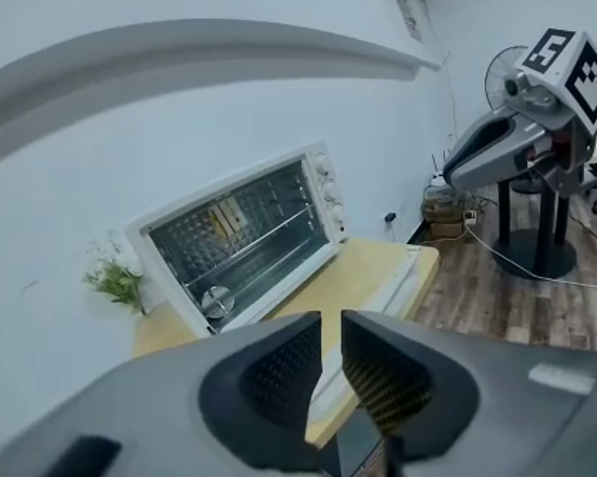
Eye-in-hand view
The estimated distance from point (282, 297) to the oven located at (243, 225) is 19.5 cm.
The oven located at (243, 225) and point (424, 234) differ in depth, and the closer of them is the oven located at (243, 225).
Of point (303, 283) and point (431, 94), the one farther from the camera is point (431, 94).
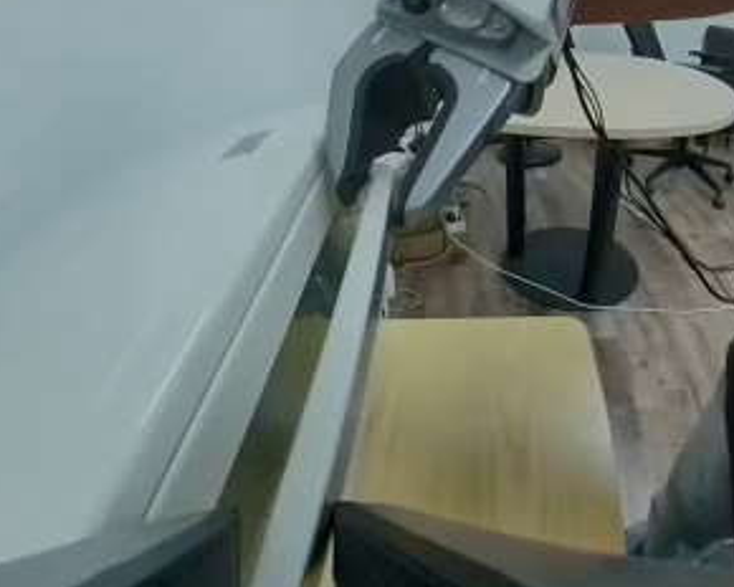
The estimated distance from the door handle located at (327, 421) to point (44, 84) is 56.5 cm.
Point (396, 388) and the door handle located at (327, 421) differ in depth, and the closer of them is the door handle located at (327, 421).
Of point (451, 299) and point (294, 115), the one farther from the camera is point (451, 299).
